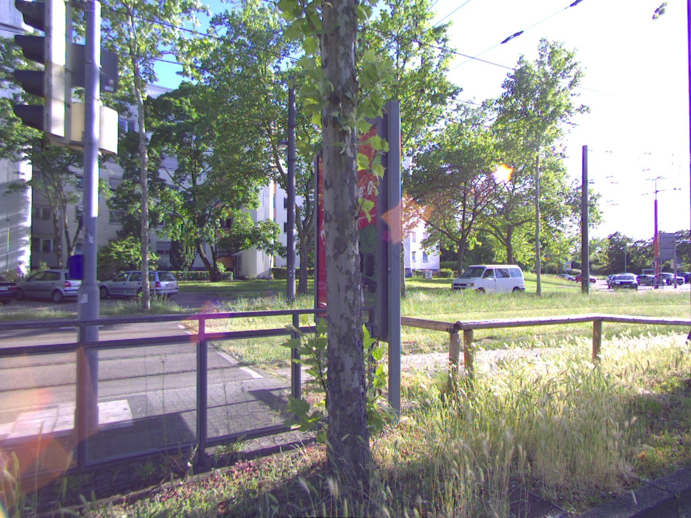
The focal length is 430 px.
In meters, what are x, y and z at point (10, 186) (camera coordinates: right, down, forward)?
(-25.14, -5.20, 30.99)

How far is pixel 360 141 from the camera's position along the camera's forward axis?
7.76 ft

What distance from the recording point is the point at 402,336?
8620 mm

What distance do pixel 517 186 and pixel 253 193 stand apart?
21.5 metres

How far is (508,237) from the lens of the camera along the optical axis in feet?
136

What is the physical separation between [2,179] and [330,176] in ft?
126

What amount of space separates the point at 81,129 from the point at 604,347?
672 centimetres

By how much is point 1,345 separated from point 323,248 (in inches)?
311

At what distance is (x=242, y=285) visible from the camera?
2849 cm

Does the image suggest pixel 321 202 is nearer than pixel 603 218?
Yes

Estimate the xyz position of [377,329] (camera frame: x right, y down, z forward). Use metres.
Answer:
(0.69, 1.48, 9.32)

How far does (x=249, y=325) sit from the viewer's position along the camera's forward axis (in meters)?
9.80

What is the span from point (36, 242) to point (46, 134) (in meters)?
40.7

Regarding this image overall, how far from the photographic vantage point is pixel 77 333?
8.66 m

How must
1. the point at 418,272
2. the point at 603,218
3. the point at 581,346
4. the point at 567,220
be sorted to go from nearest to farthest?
1. the point at 581,346
2. the point at 603,218
3. the point at 567,220
4. the point at 418,272

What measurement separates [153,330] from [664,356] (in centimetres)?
936

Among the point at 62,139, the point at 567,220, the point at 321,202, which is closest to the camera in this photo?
the point at 321,202

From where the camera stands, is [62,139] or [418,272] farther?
[418,272]

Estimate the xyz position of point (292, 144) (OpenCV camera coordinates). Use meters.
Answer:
(-0.30, -0.61, 2.38)

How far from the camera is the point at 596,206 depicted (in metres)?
34.9

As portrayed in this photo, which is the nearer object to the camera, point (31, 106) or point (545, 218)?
point (31, 106)

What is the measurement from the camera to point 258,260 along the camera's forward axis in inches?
1694

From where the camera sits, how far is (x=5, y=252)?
3048cm
